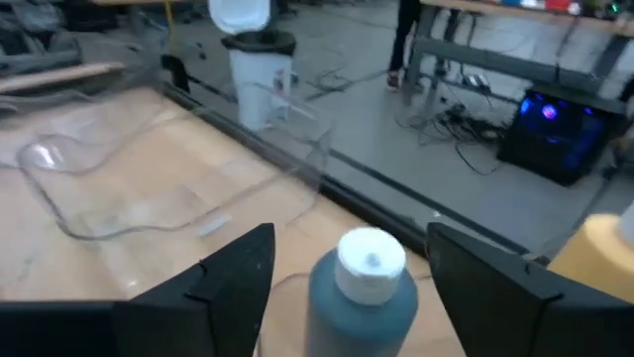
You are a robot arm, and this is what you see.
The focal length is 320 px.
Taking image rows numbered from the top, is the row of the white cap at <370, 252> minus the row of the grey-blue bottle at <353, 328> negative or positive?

negative

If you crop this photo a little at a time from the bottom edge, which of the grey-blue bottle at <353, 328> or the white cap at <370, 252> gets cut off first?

the grey-blue bottle

